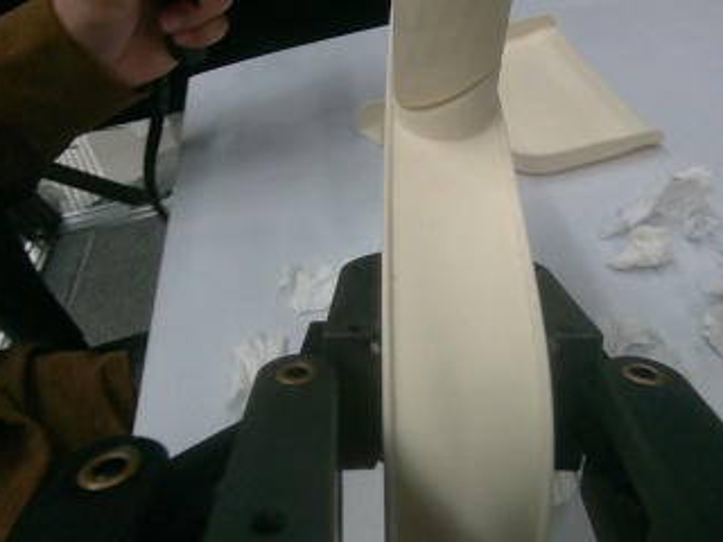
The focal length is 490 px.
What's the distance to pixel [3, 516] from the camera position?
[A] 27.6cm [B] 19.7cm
[A]
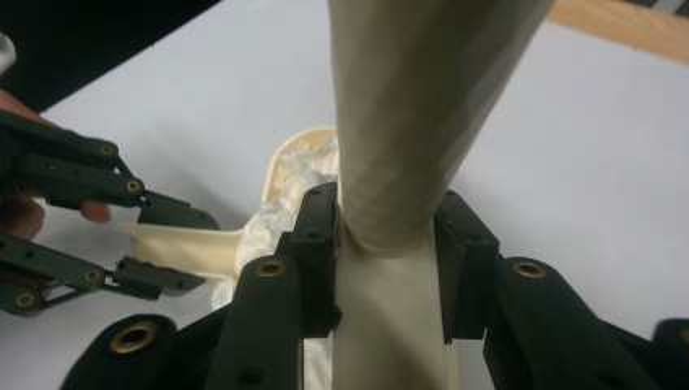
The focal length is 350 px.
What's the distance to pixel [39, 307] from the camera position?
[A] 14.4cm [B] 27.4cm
[A]
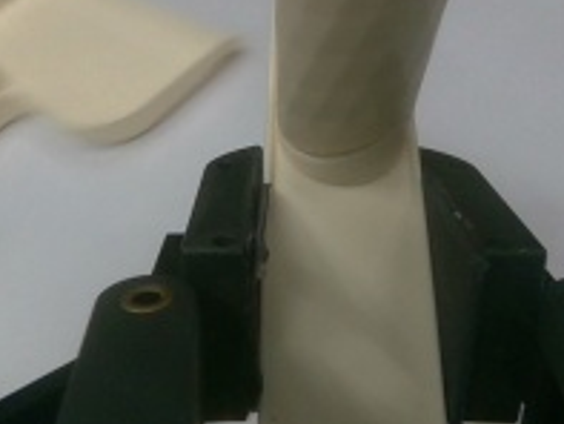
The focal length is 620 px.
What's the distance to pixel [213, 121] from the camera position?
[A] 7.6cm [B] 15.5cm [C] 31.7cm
[C]
